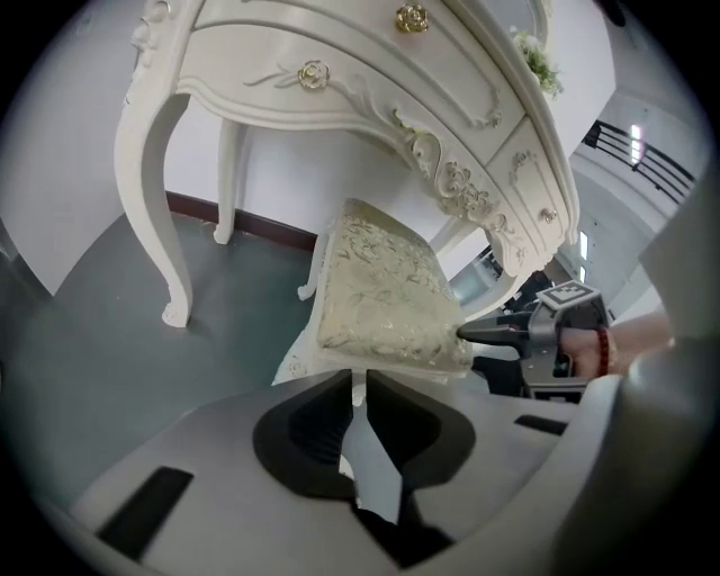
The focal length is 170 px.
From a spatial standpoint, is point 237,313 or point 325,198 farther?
point 325,198

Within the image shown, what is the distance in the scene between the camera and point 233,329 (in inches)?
18.98

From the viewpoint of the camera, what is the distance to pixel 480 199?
0.223 meters

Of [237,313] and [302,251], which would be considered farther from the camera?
[302,251]

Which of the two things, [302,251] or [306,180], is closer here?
[306,180]

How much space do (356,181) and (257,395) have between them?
706mm

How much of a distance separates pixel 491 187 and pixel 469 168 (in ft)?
0.201

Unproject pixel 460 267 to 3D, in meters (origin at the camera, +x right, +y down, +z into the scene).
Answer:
(0.674, -0.152, 1.031)

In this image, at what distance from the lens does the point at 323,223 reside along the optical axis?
713 millimetres

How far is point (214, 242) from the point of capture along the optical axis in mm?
568

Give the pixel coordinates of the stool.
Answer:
[383,293]

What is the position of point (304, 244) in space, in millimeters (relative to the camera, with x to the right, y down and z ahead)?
(-263, -216, 776)

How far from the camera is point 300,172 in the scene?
0.535m

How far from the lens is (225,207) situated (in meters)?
0.465

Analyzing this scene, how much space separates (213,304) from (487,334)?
72.7cm

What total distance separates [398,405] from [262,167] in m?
0.751

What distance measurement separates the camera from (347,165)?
21.31 inches

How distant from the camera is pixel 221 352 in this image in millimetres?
428
